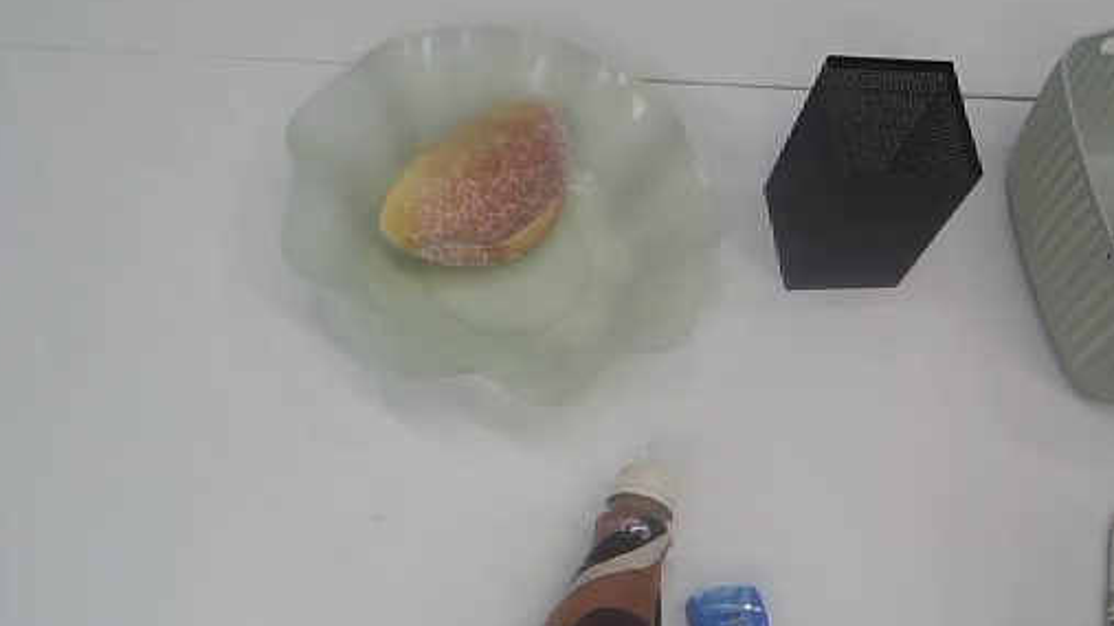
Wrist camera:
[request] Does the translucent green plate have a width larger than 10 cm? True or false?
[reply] True.
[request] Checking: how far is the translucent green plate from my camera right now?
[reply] Approximately 59.0 cm.
